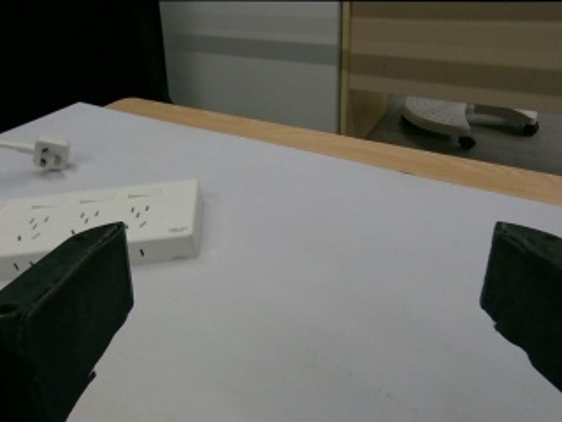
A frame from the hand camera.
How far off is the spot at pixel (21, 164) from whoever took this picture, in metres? 0.470
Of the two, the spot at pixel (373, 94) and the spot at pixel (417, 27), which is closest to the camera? spot at pixel (417, 27)
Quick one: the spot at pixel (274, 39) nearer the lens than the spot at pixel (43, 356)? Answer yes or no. no
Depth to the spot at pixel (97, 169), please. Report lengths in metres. 0.445
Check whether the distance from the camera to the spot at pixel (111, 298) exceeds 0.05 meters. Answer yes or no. yes
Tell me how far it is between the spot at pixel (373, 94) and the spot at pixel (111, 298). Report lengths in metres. 1.808
